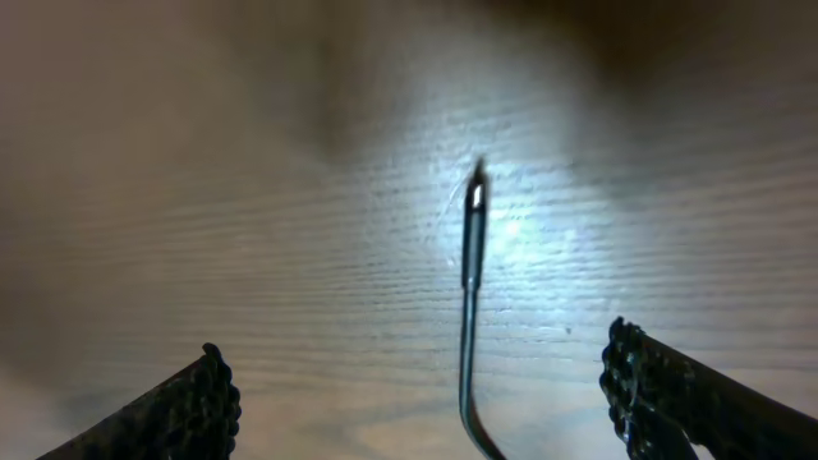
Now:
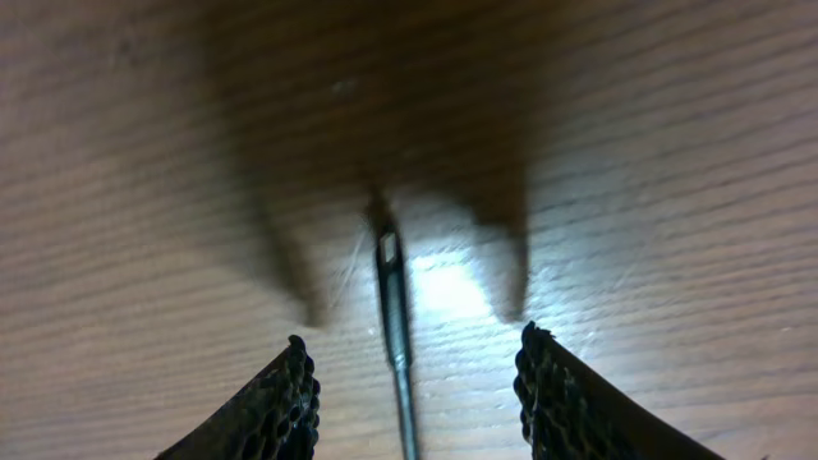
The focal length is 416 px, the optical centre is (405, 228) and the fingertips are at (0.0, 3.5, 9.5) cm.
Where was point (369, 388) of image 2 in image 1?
[441, 310]
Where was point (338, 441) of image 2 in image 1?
[410, 351]
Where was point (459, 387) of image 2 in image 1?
[510, 320]
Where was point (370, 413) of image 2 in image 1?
[438, 332]
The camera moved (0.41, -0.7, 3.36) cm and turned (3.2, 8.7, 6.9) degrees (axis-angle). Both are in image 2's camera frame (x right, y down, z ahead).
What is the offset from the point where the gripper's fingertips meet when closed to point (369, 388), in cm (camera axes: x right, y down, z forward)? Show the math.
Same point in image 1: (441, 310)
Lens distortion: small
Corrected for the turn = (441, 310) rotated by (-3.2, -8.7, -6.9) degrees = (389, 333)
Shift in y = 333 - 388 = -55 px
Pixels from centre = 333 - 228 = 105 px
Depth = (focal length × move down - pixels from centre × move ahead) / shift = (416 × (-0.7) - 105 × 3.36) / (-55) = (-291.2 - 352.8) / (-55) = -644 / (-55) = 11.7 cm
Right of the camera = (x - centre x) × depth / focal length = (369 - 405) × 11.7 / 416 = -1.0 cm
Down from the camera = (y - centre y) × depth / focal length = (388 - 228) × 11.7 / 416 = 4.5 cm
Offset = (right, down, depth) - fingertips = (-1.0, 4.5, 11.7) - (0.0, 3.5, 9.5) = (-1.0, 1.0, 2.2) cm
Between the fingers? no
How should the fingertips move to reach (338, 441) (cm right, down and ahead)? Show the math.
Same point in image 1: (410, 351)
Lens distortion: small
Corrected for the turn = (410, 351) rotated by (-3.2, -8.7, -6.9) degrees = (363, 380)
Shift in y = 380 - 441 = -61 px
Pixels from centre = 380 - 228 = 152 px
Depth = (focal length × move down - pixels from centre × move ahead) / shift = (416 × (-0.7) - 152 × 3.36) / (-61) = (-291.2 - 510.72) / (-61) = -801.92 / (-61) = 13.1 cm
Right of the camera = (x - centre x) × depth / focal length = (338 - 405) × 13.1 / 416 = -2.1 cm
Down from the camera = (y - centre y) × depth / focal length = (441 - 228) × 13.1 / 416 = 6.7 cm
Offset = (right, down, depth) - fingertips = (-2.1, 6.7, 13.1) - (0.0, 3.5, 9.5) = (-2.1, 3.2, 3.6) cm
Between the fingers? no
